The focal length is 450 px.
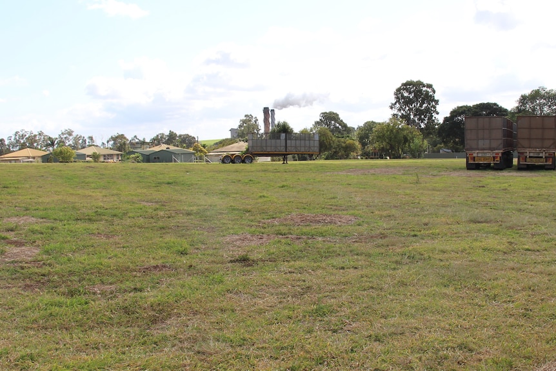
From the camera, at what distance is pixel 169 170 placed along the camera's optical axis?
22125 millimetres

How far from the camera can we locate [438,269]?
5758 mm

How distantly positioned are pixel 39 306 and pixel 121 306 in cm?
81

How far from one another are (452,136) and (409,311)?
81.7 m

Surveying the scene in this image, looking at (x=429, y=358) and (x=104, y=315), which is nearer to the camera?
(x=429, y=358)

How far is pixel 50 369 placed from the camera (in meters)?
3.41

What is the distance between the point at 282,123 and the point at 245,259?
164 ft

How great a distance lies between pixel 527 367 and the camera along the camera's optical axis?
11.1ft

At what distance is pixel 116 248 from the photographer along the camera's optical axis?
6.75 metres

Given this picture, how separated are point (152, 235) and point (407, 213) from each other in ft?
18.0

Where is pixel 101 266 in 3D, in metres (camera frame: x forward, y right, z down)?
(5.80, -2.27, 1.04)

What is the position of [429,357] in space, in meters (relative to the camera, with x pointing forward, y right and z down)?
(3.56, 1.19, 1.35)

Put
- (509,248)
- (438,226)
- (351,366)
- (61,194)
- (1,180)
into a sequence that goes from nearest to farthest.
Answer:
(351,366) → (509,248) → (438,226) → (61,194) → (1,180)

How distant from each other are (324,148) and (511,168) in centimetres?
5388

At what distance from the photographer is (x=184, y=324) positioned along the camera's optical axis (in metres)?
4.19

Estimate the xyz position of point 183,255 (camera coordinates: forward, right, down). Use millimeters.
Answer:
(6418, -1343, 1000)

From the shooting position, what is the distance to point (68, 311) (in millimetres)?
4449

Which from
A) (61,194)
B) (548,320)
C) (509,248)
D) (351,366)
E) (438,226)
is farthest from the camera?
(61,194)

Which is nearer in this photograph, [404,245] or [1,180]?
[404,245]

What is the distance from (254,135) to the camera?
36125mm

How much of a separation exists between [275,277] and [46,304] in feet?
8.14

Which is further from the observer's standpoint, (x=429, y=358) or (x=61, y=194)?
(x=61, y=194)

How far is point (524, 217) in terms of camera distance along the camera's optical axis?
945cm
